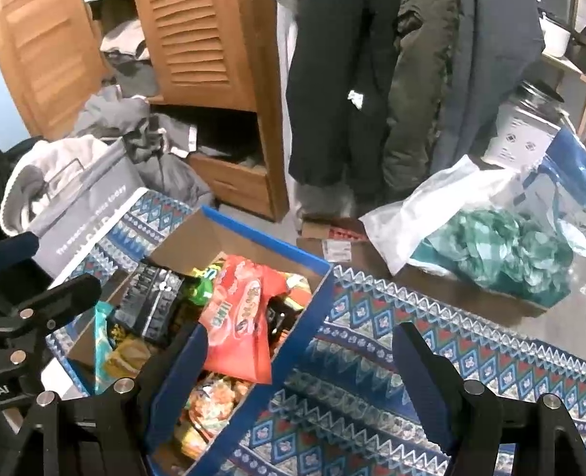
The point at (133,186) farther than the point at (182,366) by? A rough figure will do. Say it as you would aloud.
twenty-one inches
